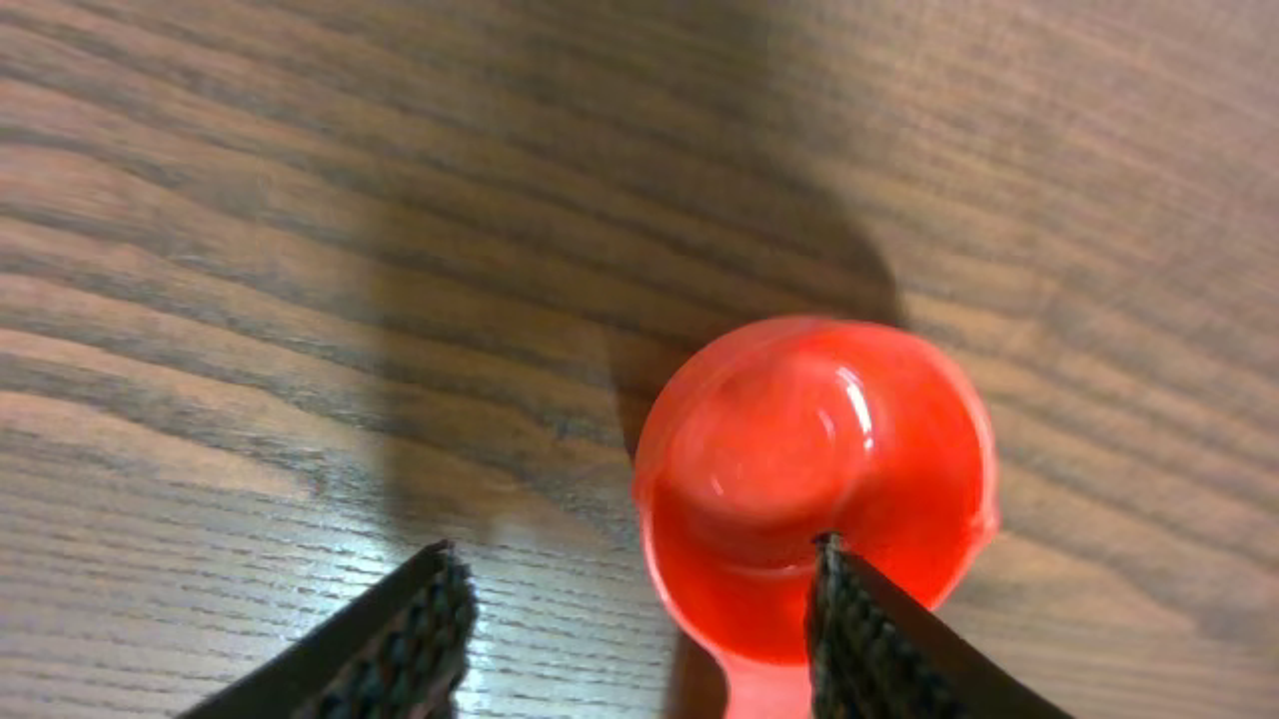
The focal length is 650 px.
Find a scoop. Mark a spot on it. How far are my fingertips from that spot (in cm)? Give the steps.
Where the fingertips would meet: pixel (636, 591), depth ≈ 9.5 cm
Scoop: pixel (814, 436), depth ≈ 13.6 cm
Forward = object depth - fingertip depth = 13.6 - 9.5 = 4.1 cm
Right of the fingertips ≈ 3.7 cm
Down from the fingertips ≈ -1.8 cm
Distance = √(forward² + right² + down²) = √(4.1² + 3.7² + (-1.8)²) = 5.8 cm
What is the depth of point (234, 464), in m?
0.13
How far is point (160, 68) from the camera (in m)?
0.12
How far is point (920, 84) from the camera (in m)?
0.15
